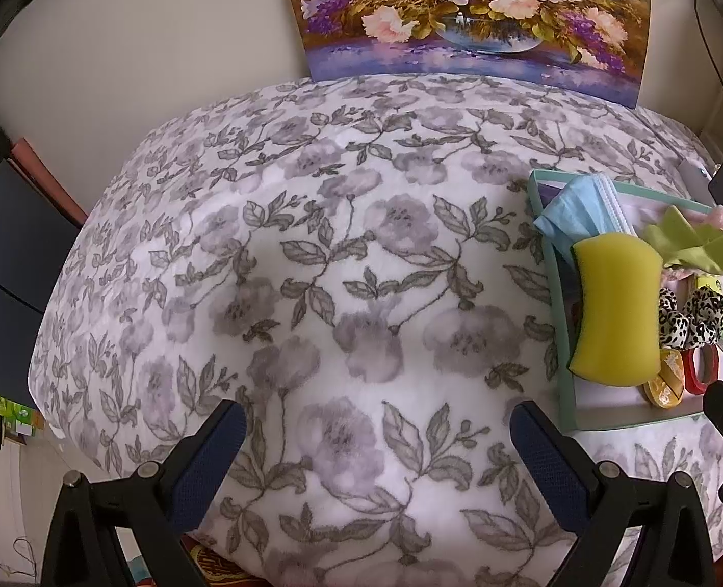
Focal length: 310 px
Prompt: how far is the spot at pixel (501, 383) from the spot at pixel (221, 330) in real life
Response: About 24.7cm.

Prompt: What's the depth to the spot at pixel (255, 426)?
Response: About 22.7cm.

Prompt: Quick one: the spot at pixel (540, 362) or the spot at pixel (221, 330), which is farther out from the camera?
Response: The spot at pixel (221, 330).

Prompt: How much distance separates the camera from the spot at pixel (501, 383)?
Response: About 20.4cm.

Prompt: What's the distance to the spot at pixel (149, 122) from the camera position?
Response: About 61.8cm.

